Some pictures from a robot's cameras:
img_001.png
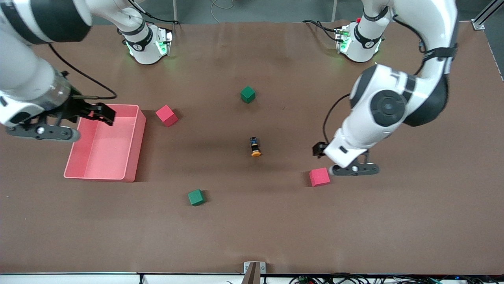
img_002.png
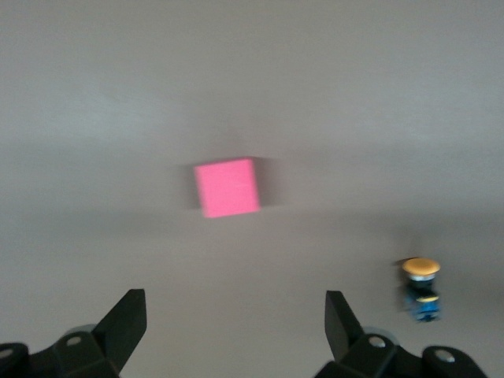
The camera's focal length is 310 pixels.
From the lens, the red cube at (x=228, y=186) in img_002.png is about 13 inches away.
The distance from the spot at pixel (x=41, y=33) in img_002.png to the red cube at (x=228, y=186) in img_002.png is 11 inches.
